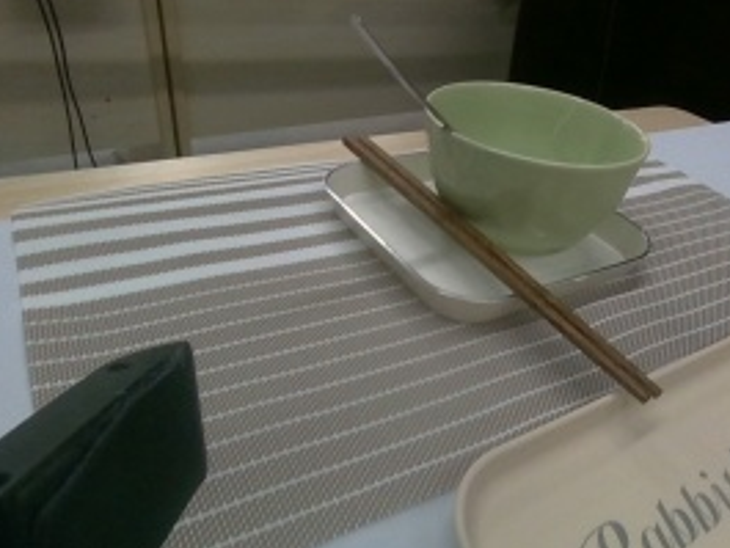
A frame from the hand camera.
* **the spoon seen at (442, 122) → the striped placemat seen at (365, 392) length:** 0.135 m
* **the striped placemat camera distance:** 0.237 m
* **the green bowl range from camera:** 0.270 m
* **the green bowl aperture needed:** 0.100 m
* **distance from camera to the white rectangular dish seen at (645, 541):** 0.197 m
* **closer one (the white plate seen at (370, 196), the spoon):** The spoon
